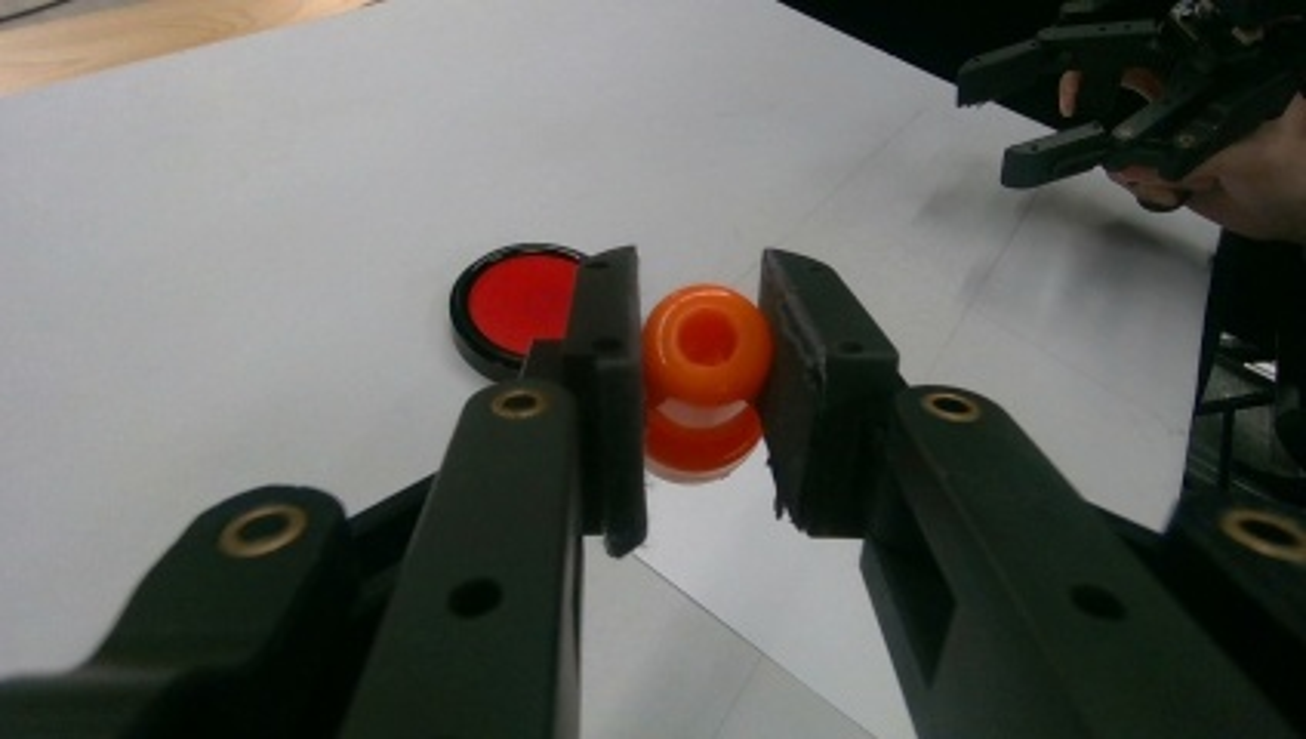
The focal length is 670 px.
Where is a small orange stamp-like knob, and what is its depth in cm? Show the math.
Pixel: (703, 327)
Endpoints: (708, 287), (708, 478)
Apparent size = 478 - 287 = 191 px
Actual size ≈ 3.1 cm
Distance from the camera = focal length × actual size / apparent size = 670 × 3.1 / 191 = 10.9 cm
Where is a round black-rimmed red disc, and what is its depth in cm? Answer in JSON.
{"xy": [509, 300], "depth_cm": 25.2}
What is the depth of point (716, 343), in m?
0.105
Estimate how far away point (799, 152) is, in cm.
38.9
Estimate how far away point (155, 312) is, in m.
0.232
